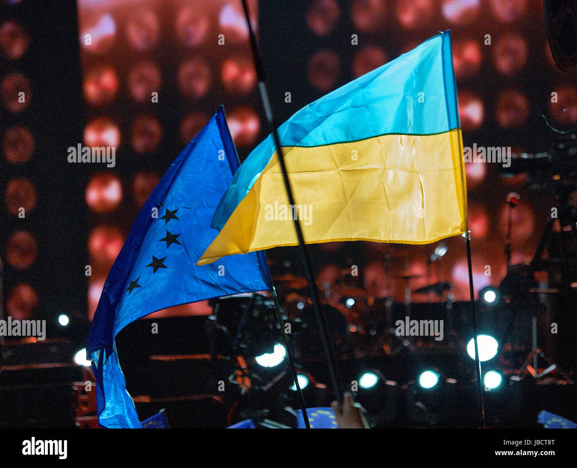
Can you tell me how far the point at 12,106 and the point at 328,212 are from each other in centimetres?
1222

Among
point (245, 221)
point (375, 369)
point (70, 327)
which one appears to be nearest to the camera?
point (245, 221)

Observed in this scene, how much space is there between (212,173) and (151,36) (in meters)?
10.4

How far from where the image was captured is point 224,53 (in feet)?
54.9

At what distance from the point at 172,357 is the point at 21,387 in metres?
2.33

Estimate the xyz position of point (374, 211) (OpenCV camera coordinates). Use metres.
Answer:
(0.44, -0.12, 5.46)

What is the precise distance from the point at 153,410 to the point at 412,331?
19.0ft

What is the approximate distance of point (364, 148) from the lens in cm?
560

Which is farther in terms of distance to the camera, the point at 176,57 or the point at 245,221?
the point at 176,57

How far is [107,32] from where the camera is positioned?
16531mm

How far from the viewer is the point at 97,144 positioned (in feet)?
54.6

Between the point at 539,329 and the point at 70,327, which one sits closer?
the point at 539,329

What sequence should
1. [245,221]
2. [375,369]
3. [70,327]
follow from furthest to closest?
[70,327] > [375,369] > [245,221]

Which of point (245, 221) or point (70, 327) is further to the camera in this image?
point (70, 327)

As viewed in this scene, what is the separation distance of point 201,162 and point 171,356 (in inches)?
256

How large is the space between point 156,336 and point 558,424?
8.68 m

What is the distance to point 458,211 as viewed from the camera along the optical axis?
5.20 m

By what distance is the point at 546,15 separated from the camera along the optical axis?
844cm

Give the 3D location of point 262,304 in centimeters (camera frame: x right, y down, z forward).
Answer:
(-26, 71, 1078)

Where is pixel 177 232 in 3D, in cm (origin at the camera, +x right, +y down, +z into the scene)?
(-66, -1, 636)

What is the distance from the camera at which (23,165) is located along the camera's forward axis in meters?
16.5

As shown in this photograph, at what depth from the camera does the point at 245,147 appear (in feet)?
54.6

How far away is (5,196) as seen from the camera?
54.5 ft
